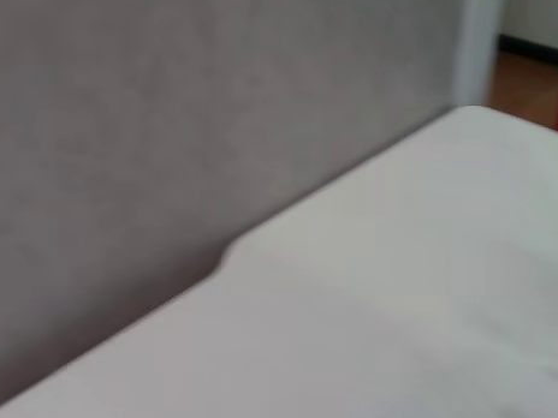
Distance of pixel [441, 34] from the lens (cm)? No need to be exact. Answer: Roughly 82 centimetres.
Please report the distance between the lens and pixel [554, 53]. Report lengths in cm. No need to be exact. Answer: Estimated at 236 centimetres.
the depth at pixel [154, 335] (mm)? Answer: About 612 millimetres from the camera.
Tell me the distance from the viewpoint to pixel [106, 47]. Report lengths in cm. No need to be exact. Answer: Estimated at 52 centimetres.
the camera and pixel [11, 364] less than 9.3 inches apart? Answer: No
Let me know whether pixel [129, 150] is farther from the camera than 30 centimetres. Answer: Yes
